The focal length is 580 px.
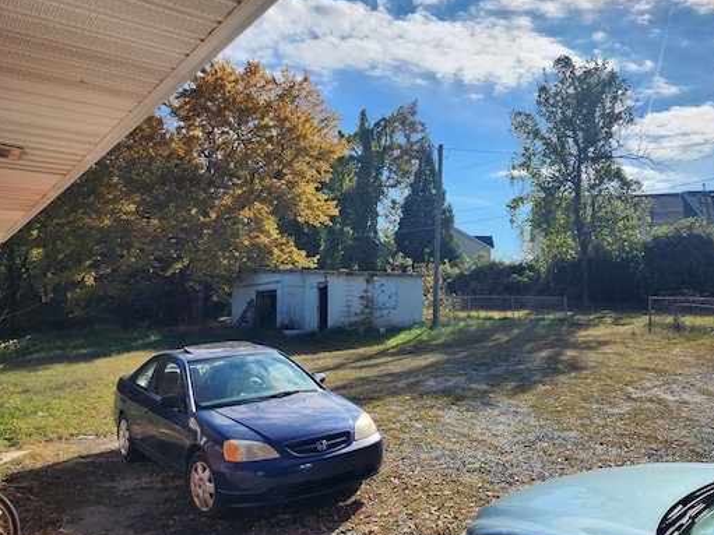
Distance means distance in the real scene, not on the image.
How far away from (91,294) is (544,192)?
22.7m

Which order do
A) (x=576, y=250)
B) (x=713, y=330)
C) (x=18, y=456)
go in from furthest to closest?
(x=576, y=250)
(x=713, y=330)
(x=18, y=456)

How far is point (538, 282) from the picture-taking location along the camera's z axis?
1315 inches

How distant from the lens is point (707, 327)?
16.7m

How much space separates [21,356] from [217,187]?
32.1 ft

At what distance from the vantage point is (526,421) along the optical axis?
26.9ft

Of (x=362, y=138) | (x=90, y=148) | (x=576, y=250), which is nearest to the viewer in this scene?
(x=90, y=148)

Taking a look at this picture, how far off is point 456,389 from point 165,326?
2162 cm

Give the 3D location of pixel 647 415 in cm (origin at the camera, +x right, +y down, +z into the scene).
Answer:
(425, 216, 835)

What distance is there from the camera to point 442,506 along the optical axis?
515 cm

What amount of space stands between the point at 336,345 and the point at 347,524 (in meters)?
15.7

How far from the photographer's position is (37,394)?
12.1 meters

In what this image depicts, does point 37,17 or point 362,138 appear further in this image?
point 362,138

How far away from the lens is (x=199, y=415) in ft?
17.6

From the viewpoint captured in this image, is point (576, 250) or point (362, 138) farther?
point (362, 138)

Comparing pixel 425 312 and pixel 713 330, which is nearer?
pixel 713 330

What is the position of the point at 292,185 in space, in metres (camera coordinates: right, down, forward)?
(-2.83, -3.65, 26.18)

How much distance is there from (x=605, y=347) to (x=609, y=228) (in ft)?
52.9

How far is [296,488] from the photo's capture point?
4.82m

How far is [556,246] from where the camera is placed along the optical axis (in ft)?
104

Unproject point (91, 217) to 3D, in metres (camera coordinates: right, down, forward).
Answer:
(-10.60, -2.00, 23.84)

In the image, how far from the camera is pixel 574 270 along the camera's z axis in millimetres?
31947

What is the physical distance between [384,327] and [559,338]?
780 cm
